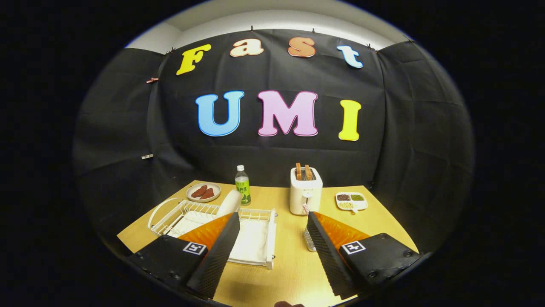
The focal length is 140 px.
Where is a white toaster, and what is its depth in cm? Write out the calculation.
Position in the image: (305, 193)
Endpoints: (290, 191), (321, 191)
Apparent span = 321 - 290 = 31 px
Real span: about 11.6 cm
Distance = focal length * real span / apparent span = 140 * 11.6 / 31 = 52.4 cm
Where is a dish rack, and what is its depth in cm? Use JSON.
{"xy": [192, 213], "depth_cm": 47.8}
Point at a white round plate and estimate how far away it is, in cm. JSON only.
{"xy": [216, 189], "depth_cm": 71.6}
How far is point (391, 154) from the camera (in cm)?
72.0
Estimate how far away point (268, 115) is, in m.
0.751
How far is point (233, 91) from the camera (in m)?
0.705
